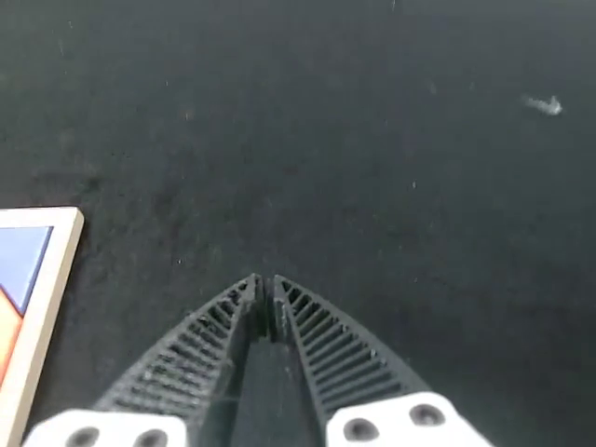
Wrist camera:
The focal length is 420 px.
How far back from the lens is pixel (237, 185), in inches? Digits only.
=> 9.6
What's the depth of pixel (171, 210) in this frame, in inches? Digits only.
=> 9.2
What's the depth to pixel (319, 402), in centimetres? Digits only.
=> 8.2
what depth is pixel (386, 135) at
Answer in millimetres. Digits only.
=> 262
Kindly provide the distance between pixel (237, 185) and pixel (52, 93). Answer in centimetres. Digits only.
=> 15.3
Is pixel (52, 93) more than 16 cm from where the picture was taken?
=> yes
